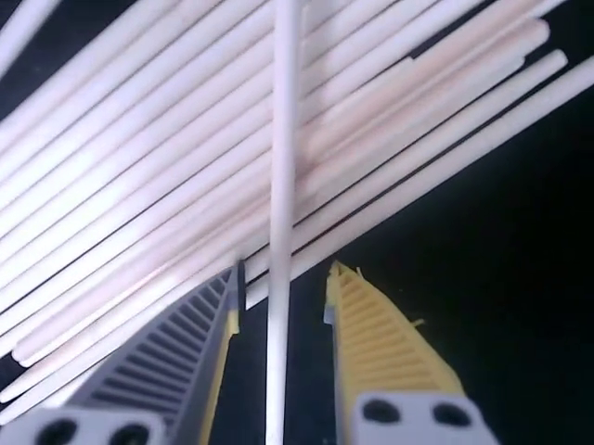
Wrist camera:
Is the spot at pixel [567, 15] nearer to the camera than the spot at pixel [34, 117], or the other way round?
(A) the spot at pixel [567, 15]
(B) the spot at pixel [34, 117]
Answer: A
Tell me how far into the scene the spot at pixel [257, 110] sits, measured from the camera.
(A) 78mm
(B) 124mm
Answer: B
Camera distance of the spot at pixel [506, 130]?
(A) 172mm
(B) 118mm
Answer: B
Find the distance between the spot at pixel [316, 90] and the camera.
(A) 122mm
(B) 172mm
(C) 86mm
Answer: A
Work out how far the spot at pixel [393, 196] is from the camera's viewpoint.
(A) 465mm
(B) 127mm
(C) 243mm
Answer: B
i need the depth for the spot at pixel [471, 150]
(A) 206mm
(B) 121mm
Answer: B
